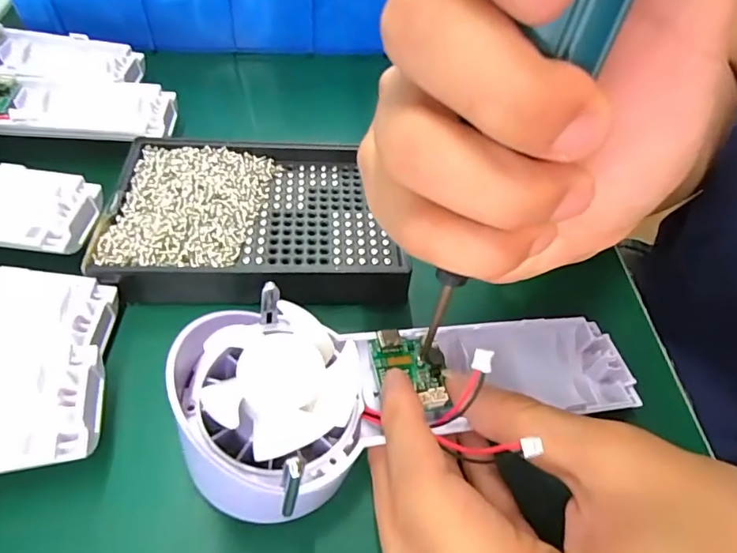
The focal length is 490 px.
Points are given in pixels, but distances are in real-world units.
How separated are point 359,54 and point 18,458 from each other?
12.75 inches

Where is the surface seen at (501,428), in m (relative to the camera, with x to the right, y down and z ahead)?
(0.043, 0.049, 0.156)

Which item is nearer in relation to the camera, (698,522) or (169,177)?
(698,522)

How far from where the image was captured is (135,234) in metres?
0.217

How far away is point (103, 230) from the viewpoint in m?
0.217

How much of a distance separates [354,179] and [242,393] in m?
0.149

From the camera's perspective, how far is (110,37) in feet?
1.087

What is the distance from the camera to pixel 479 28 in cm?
9.2

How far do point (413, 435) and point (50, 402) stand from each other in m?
0.122

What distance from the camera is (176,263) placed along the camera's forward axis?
211 mm

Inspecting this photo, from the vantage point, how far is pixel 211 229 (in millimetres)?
226

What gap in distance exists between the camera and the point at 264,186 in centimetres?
25.1

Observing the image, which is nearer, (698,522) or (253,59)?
(698,522)

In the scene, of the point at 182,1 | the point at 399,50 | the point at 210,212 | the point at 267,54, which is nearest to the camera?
the point at 399,50

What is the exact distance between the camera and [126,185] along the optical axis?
23.4 centimetres

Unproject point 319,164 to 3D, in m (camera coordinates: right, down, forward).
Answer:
(-0.027, -0.061, 0.267)

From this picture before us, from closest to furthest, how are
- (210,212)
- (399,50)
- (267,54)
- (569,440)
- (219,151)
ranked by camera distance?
1. (399,50)
2. (569,440)
3. (210,212)
4. (219,151)
5. (267,54)

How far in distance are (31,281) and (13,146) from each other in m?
0.099

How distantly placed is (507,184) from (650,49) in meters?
0.051

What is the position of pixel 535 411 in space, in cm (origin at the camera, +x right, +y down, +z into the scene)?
(5.2, 4.2, 15.2)

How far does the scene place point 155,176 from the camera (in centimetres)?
23.8
